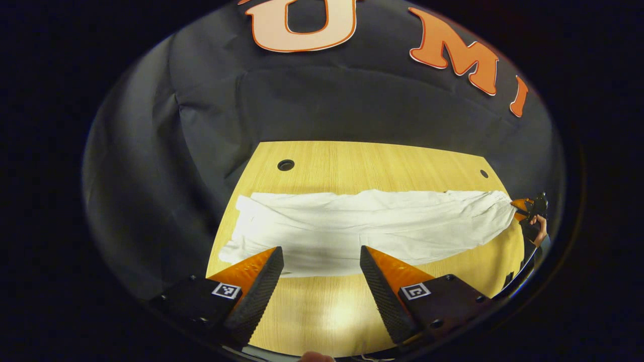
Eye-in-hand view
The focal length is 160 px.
(1) Estimate the camera's range to the trousers seen at column 362, row 228. Report lengths in centimeters. Round it.
Solution: 36cm
(2) Estimate the camera's range to pixel column 261, row 149. Report lengths in centimeters. Round it.
Solution: 62cm
(3) Estimate the camera's range to pixel column 386, row 187. Report lengths in centimeters. Round it.
Solution: 47cm
(4) Estimate the camera's range to pixel column 232, row 277. Report lengths in centimeters. Round it.
Solution: 8cm
(5) Estimate the camera's range to pixel column 304, row 144. Report lengths in centimeters. Round it.
Solution: 64cm
(6) Estimate the camera's range to pixel column 335, row 258. Report lengths in centimeters. Round it.
Solution: 31cm
(7) Find the depth of pixel column 334, row 97. Report lengths in centimeters. Round it.
Solution: 43cm
(8) How far is pixel column 382, row 93 from me, looking through this camera, in centimeters? Round it.
Solution: 39cm
